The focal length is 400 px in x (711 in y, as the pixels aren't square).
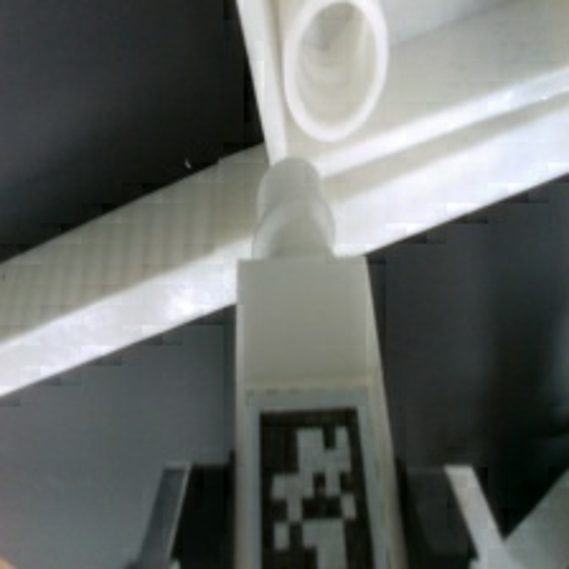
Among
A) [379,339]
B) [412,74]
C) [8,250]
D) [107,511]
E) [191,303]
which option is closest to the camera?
[412,74]

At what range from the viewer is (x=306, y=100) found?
13.2cm

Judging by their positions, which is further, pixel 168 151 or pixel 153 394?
pixel 153 394

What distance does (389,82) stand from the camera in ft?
0.485

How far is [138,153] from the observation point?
0.173m

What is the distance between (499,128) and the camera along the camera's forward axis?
14.1 cm

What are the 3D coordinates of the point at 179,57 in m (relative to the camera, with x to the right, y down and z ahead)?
(-0.042, -0.048, 0.153)

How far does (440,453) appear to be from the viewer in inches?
12.68

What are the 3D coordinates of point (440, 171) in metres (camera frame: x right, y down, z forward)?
(0.055, -0.022, 0.146)

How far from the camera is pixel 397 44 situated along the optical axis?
0.154 meters

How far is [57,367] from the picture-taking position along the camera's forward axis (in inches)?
7.25

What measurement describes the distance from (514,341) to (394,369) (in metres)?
0.075

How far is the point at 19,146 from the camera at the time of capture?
168mm

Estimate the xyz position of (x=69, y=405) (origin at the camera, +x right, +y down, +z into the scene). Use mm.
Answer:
(-138, 45, 255)

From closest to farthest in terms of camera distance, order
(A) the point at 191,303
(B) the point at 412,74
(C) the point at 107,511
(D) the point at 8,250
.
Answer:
(B) the point at 412,74 < (A) the point at 191,303 < (D) the point at 8,250 < (C) the point at 107,511

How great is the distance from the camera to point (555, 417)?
1.013 feet

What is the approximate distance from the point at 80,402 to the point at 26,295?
83 mm

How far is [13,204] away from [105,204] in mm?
40

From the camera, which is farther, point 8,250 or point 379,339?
point 379,339

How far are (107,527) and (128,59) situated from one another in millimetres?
263

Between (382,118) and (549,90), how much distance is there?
5.6 cm

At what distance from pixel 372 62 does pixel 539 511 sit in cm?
28.5

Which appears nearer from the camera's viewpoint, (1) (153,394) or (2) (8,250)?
(2) (8,250)
